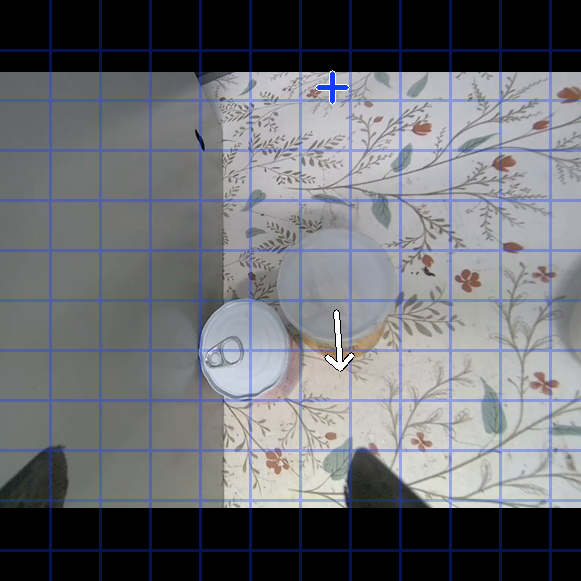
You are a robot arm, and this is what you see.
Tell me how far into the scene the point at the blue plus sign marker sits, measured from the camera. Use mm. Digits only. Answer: 399
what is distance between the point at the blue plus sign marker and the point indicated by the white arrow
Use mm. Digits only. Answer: 301
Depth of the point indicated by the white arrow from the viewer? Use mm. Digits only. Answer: 301
